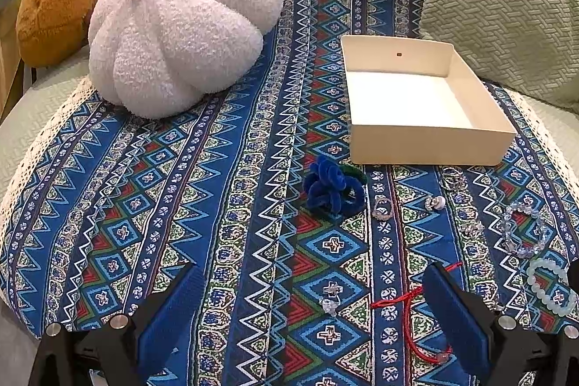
If the gripper fingers can only open to 90 millimeters, is the blue velvet flower too wide to fit between them?
Options: No | Yes
No
With the white pumpkin cushion at pixel (180, 34) as the goal, is the required motion of the blue velvet flower to the left or to the right in the image?
Options: left | right
left
In camera-relative terms, what left/right, up/down and forward/back movement carries the white pumpkin cushion at pixel (180, 34) to the position of the empty cream box at pixel (422, 100)?
Options: 292 millimeters left, 60 millimeters down, 73 millimeters forward | 292 millimeters right, 60 millimeters down, 73 millimeters forward | 292 millimeters left, 60 millimeters up, 73 millimeters forward | 292 millimeters right, 60 millimeters up, 73 millimeters forward
292 millimeters right, 60 millimeters down, 73 millimeters forward
Which way in the image, up or down, should the robot move the white pumpkin cushion at pixel (180, 34) to put it at the patterned blue cloth at pixel (224, 210)?
Options: down | up
down
To get the empty cream box at pixel (422, 100) over to the patterned blue cloth at pixel (224, 210), would it have to go right or left in the image?
Options: right | left
left
Imagine the robot picked up the blue velvet flower and placed it at the empty cream box at pixel (422, 100). Would it have moved the object closer to the camera or farther from the camera?
Options: farther | closer
farther
Is the empty cream box at pixel (422, 100) down or up from the blue velvet flower, going by the image?
Options: up | down
up
